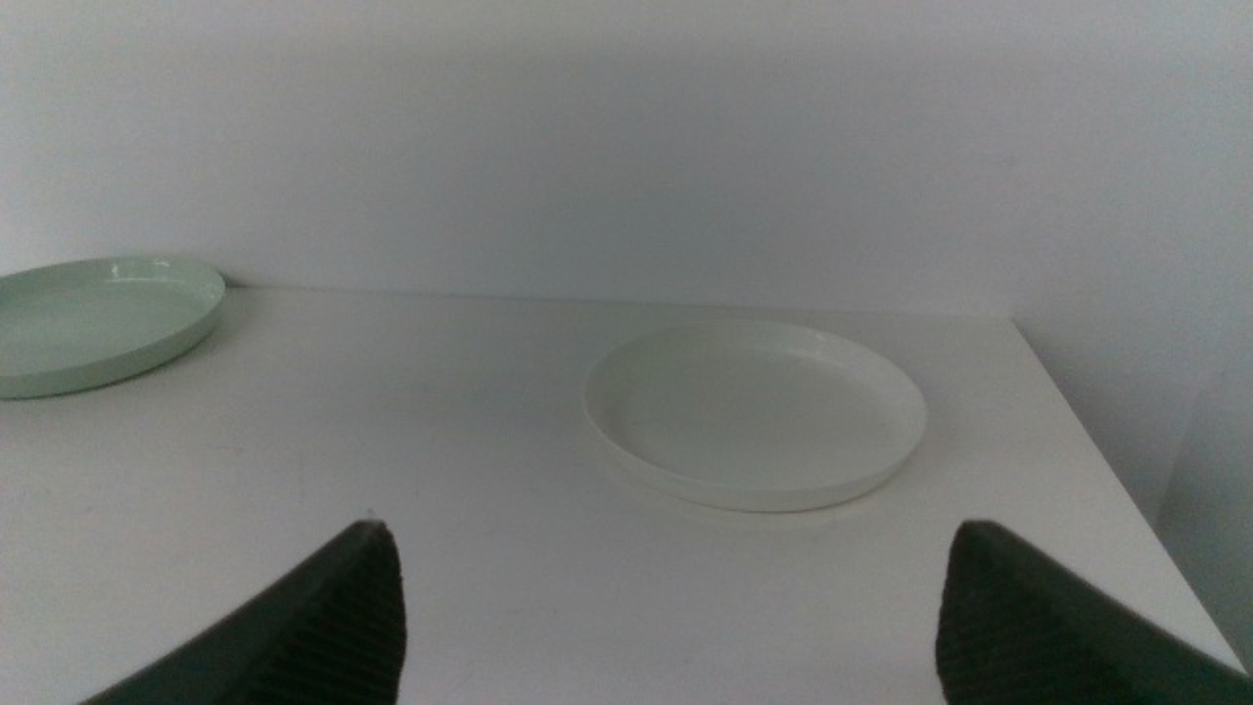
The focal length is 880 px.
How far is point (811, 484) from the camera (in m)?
0.45
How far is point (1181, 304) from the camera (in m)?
0.61
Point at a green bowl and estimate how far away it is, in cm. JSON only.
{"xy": [89, 324], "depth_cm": 58.7}
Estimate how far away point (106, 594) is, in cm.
36.7
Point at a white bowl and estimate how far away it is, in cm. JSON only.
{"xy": [754, 412], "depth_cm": 50.4}
